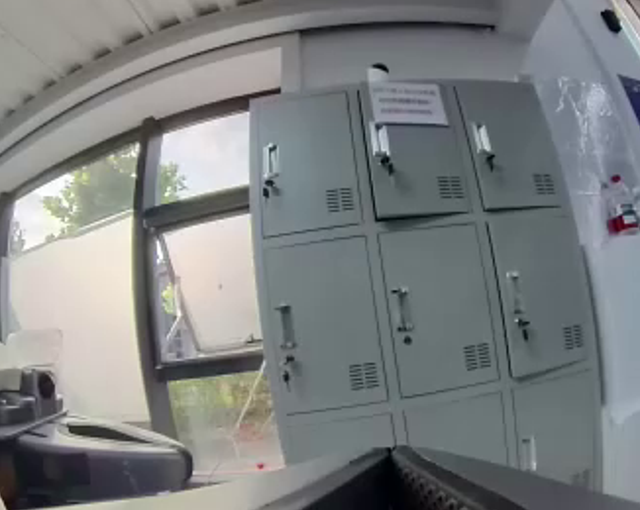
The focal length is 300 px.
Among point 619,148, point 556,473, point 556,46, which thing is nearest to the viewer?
point 556,473

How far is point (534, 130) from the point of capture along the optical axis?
729 mm

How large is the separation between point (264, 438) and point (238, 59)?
1922 millimetres

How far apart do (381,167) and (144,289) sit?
1441 mm

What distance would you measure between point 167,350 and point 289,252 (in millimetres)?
1171

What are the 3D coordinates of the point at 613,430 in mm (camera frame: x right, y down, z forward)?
(791, 477, 466)

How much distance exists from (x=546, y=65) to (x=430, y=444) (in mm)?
1961

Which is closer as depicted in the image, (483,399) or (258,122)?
(483,399)

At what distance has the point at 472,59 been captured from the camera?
1317 mm

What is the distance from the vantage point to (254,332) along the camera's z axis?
4.749 feet

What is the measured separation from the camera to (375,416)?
638 mm

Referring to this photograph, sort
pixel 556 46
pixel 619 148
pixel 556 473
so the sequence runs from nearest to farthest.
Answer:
pixel 556 473 < pixel 619 148 < pixel 556 46

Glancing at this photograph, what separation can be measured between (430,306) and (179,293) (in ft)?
4.445

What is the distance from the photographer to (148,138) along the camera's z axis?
1711mm

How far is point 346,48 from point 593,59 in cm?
153.0

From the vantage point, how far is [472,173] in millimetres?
730

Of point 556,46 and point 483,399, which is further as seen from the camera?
point 556,46

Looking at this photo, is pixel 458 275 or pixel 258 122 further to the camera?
pixel 258 122

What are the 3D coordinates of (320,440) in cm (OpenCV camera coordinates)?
(-1.7, 44.8, 64.7)

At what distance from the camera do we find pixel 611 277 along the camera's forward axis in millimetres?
553

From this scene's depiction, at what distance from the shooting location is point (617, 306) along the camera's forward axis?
533 millimetres

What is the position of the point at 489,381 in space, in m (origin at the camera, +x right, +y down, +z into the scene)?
(0.413, 0.313, 0.607)

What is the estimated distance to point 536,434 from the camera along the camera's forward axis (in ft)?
1.796
